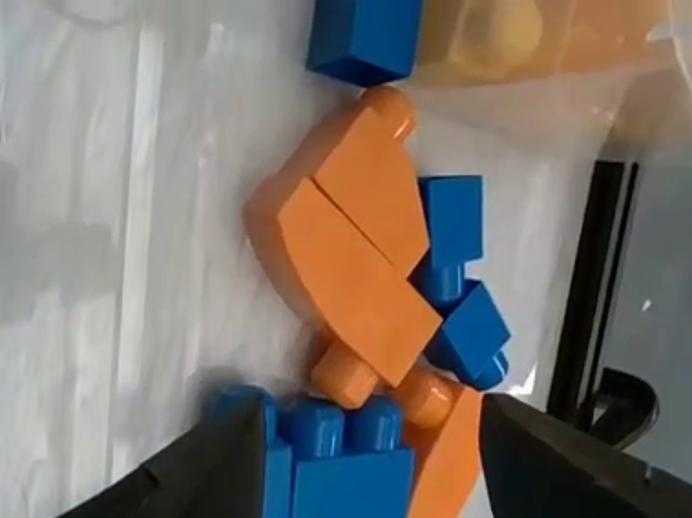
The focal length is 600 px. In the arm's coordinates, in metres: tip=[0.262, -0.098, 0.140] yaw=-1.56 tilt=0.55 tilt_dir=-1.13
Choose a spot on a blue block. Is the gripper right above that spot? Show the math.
Blue block: at (335, 478)
Going straight down, the gripper lands at: (161, 327)
Gap right in the image ≈ 0.066 m
Gap up in the image ≈ -0.067 m
Image right, in the arm's axes = (cos(yaw), sin(yaw)) = (cos(-1.56), sin(-1.56)) = (0.011, -1.000)
Image up, in the arm's axes = (-sin(yaw), cos(yaw)) = (1.000, 0.011)
Move = gap right × image right + gap up × image up = 0.066 × (0.011, -1.000) + (-0.067) × (1.000, 0.011) = (-0.066, -0.067) m
Target = tip + move = (0.262, -0.098) + (-0.066, -0.067) = (0.196, -0.165) m
Distance to move = √((-0.066)² + (-0.067)²) = 0.094 m
Lined up (within 0.02 m)? 0.094 ≥ 0.02, so no
